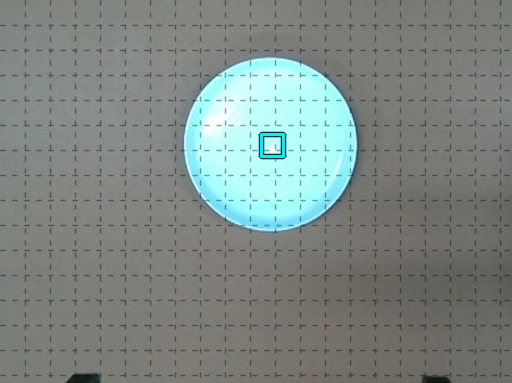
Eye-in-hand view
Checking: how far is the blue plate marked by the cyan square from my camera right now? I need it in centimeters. 59.2
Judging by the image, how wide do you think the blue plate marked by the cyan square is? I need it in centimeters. 18.9
